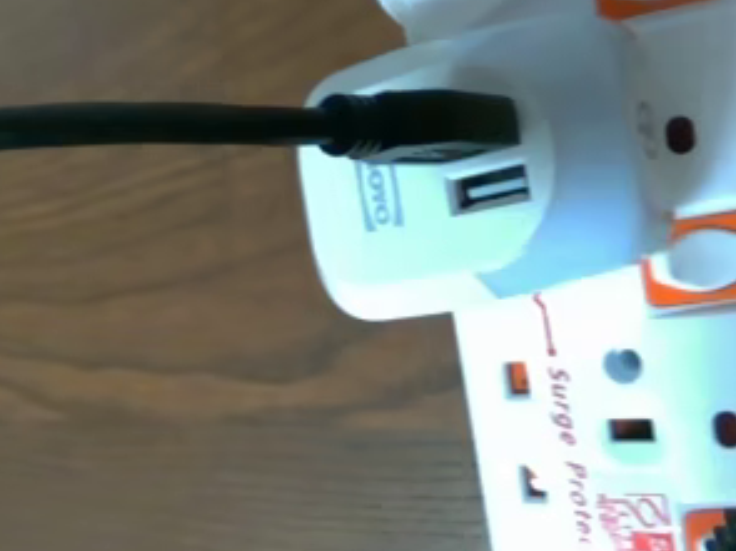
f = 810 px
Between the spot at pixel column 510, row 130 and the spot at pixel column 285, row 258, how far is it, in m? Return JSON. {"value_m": 0.122}
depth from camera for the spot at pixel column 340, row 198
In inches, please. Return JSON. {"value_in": 6.2}
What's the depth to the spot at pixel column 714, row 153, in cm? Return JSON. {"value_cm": 15.2}
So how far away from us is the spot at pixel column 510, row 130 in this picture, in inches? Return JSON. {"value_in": 5.1}
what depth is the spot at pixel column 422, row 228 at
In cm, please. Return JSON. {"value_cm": 14.7}
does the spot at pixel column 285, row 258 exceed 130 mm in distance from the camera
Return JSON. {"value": true}
